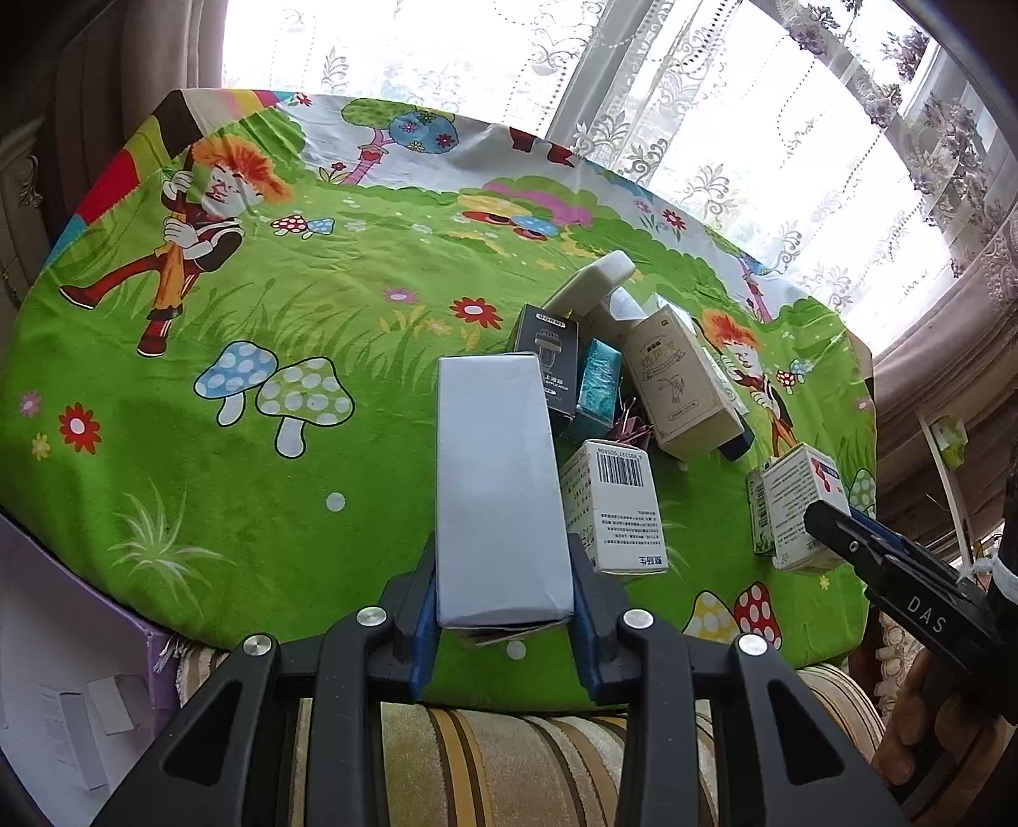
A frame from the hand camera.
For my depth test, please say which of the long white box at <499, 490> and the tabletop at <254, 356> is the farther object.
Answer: tabletop
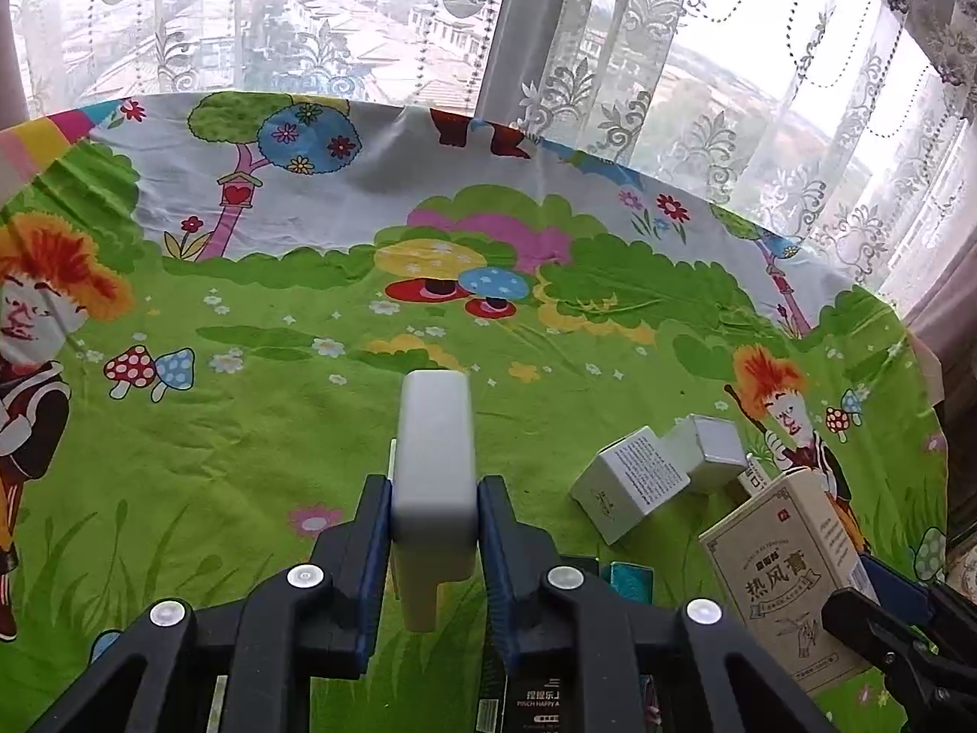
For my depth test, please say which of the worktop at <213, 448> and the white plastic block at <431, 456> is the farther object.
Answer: worktop
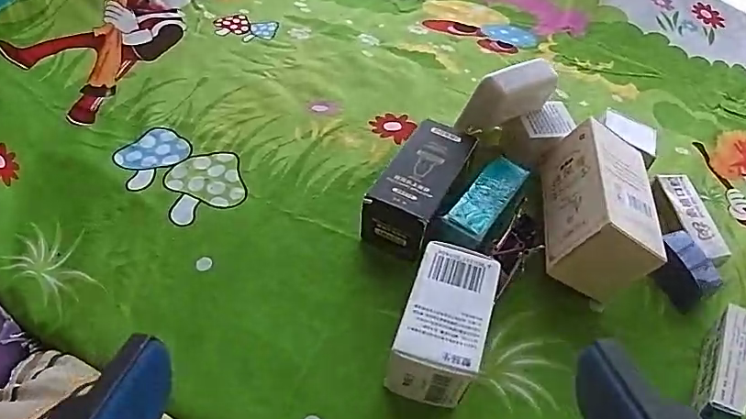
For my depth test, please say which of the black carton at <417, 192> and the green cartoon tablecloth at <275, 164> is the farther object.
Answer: green cartoon tablecloth
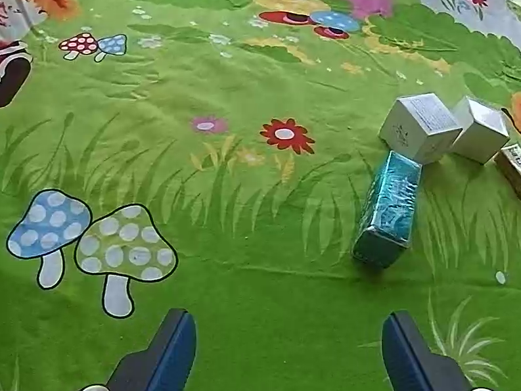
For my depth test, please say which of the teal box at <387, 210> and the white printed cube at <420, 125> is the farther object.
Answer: white printed cube
